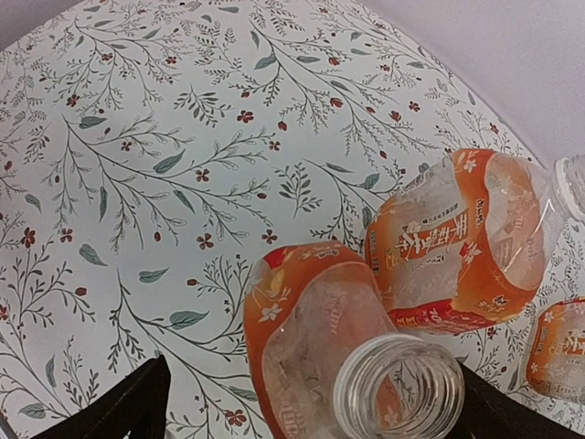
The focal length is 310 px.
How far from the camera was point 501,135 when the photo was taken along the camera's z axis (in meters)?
0.38

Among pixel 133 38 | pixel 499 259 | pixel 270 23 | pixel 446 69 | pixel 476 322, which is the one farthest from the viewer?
pixel 446 69

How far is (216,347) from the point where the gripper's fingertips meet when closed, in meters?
0.15

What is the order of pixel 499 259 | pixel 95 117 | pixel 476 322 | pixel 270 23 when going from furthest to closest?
pixel 270 23 > pixel 95 117 > pixel 476 322 > pixel 499 259

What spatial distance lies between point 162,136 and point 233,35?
7.02 inches

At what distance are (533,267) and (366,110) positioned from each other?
26.4 cm

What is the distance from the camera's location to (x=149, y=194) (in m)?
0.26

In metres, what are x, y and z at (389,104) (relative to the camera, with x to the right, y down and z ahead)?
(0.116, -0.137, 0.350)

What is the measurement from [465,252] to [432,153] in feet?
0.70

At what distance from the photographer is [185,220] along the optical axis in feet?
0.84

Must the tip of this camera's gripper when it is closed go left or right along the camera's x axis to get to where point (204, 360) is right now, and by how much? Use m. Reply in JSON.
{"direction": "left", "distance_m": 0.071}

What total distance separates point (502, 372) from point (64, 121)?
1.797 ft

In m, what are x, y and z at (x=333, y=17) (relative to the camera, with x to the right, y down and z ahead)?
(0.059, -0.301, 0.402)

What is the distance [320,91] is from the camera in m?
0.34

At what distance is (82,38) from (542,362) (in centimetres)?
69.5

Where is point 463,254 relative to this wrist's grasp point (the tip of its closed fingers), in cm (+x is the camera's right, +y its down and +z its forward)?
(9.5, -3.1, 6.4)

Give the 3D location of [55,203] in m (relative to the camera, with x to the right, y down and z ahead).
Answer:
(-0.226, -0.013, 0.235)

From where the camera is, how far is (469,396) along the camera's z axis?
66 millimetres

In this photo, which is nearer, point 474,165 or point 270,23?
point 474,165

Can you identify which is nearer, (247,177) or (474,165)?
(474,165)

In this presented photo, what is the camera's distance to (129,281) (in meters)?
0.23

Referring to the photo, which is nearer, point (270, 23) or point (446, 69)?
point (270, 23)

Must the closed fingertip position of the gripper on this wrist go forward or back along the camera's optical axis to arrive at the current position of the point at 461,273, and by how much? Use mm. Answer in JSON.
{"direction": "forward", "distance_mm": 51}

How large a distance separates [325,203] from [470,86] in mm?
351

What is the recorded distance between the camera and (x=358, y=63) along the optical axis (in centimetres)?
36.9

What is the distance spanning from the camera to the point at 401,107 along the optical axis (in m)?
0.35

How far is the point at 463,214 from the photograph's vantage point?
6.69 inches
